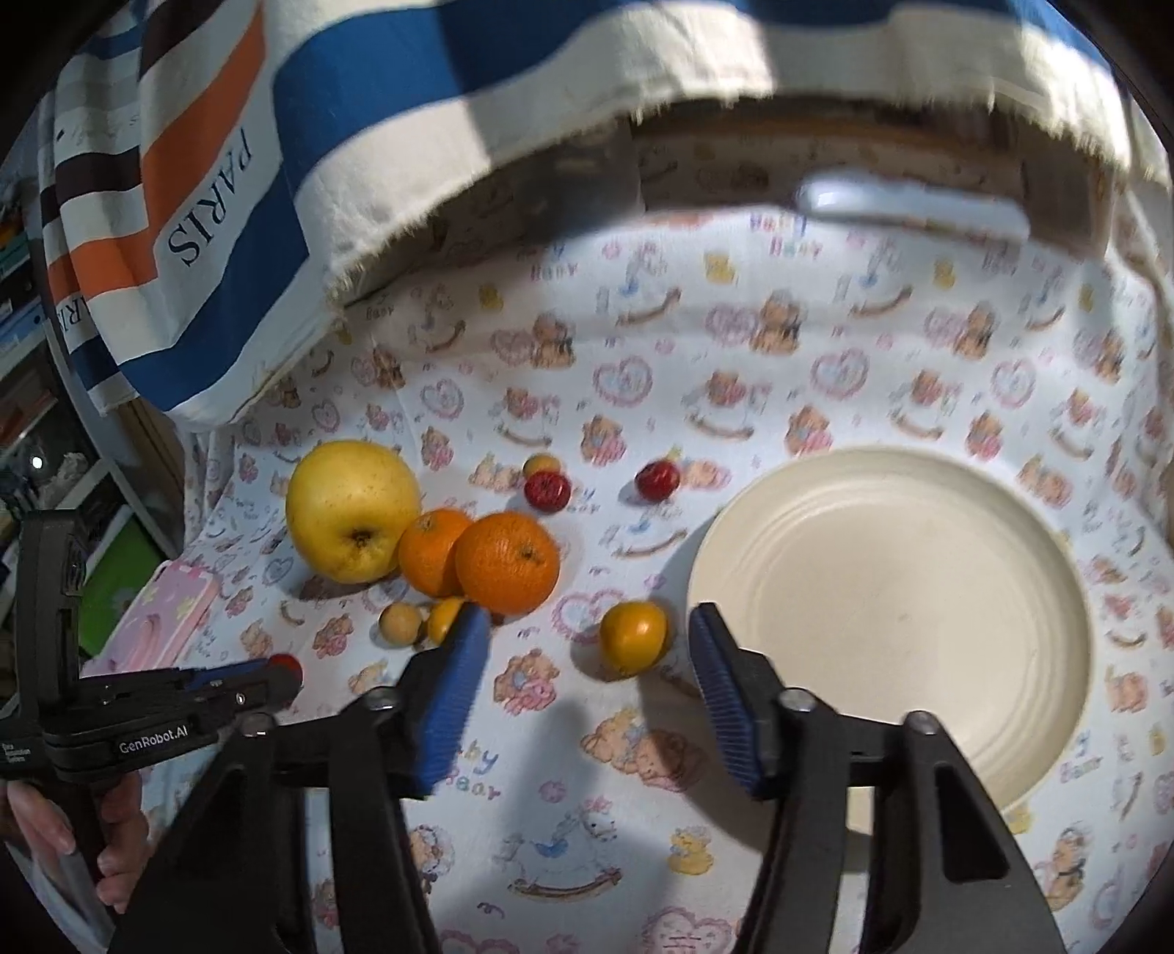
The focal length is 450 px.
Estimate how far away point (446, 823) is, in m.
0.14
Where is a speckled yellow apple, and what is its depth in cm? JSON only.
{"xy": [352, 494], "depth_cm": 21.2}
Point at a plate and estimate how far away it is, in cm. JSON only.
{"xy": [894, 584], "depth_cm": 16.7}
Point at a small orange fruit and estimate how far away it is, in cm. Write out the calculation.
Pixel: (507, 561)
Edges: (507, 511), (507, 616)
Apparent size = 616 - 511 = 105 px
True size: about 4.9 cm
Depth = focal length * true size / apparent size = 450 * 4.9 / 105 = 21.0 cm
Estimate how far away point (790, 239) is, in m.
0.19
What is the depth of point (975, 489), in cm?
17.3
